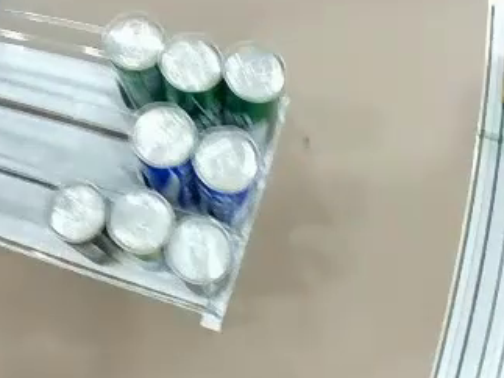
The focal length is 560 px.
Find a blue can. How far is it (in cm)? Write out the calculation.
Location: (164, 135)
Edges: (136, 155), (190, 156)
Size in pixels = sqrt((190 - 136)**2 + (156 - 155)**2) = 54 px
True size ~ 4.3 cm
Depth = focal length * true size / size in pixels = 560 * 4.3 / 54 = 44.6 cm
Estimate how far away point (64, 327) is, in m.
0.556
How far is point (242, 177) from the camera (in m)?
0.427
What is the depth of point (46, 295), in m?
0.562
